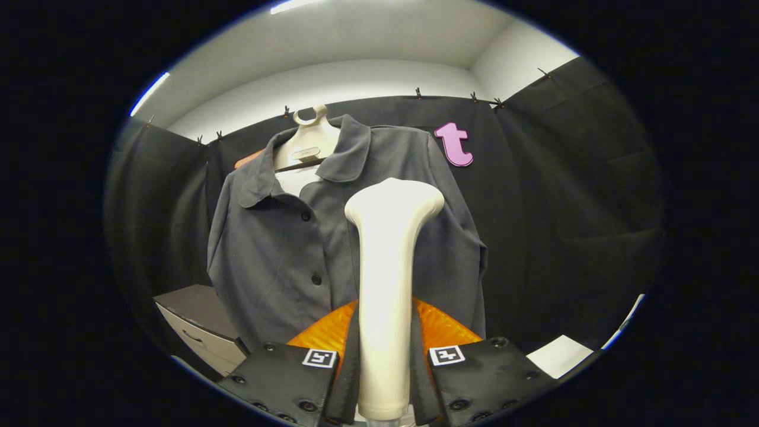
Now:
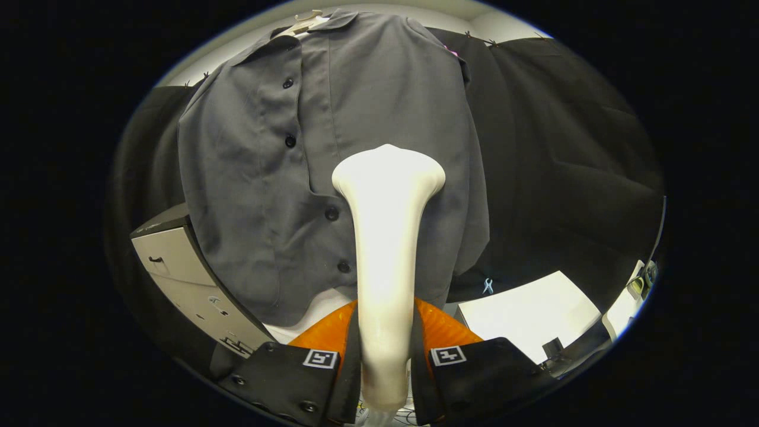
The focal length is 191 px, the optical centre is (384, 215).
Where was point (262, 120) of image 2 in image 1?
[293, 300]
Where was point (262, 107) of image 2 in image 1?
[288, 286]
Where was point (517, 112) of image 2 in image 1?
[529, 191]
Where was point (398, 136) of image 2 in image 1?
hidden
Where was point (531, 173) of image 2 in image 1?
[544, 254]
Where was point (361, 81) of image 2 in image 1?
hidden
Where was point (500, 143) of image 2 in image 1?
[514, 230]
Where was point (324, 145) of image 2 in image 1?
hidden
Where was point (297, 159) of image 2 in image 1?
hidden
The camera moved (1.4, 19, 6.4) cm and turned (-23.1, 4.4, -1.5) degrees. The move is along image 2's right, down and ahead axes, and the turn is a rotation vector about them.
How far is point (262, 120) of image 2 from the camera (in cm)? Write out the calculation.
Same point in image 1: (293, 300)
Lens distortion: too large to triangulate
Estimated depth: about 18.8 cm
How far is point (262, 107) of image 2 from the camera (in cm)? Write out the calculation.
Same point in image 1: (288, 286)
Lens distortion: too large to triangulate
Estimated depth: about 18.1 cm
